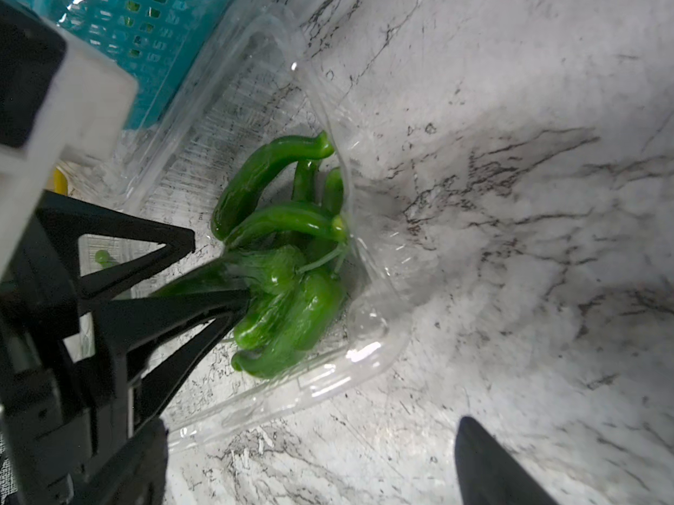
So how far away from us is the container @ [261, 97] in this picture? No need to be exact. Reply in plain English. -> 23cm from the camera.
do i go right to grab the container @ [261, 97]? -> no
How far are the fingers' ends from the small green pepper @ [294, 216]? No need to be exact. Reply in plain English. -> Looks like 9cm.
